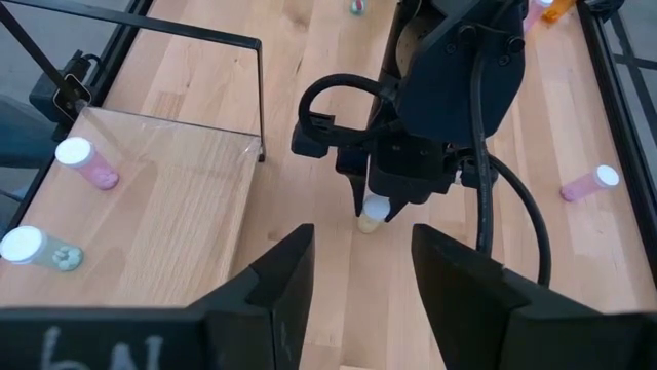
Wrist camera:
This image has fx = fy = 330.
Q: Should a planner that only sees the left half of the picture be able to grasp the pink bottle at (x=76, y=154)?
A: yes
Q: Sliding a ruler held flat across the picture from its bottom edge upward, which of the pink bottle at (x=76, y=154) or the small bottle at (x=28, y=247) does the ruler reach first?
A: the small bottle
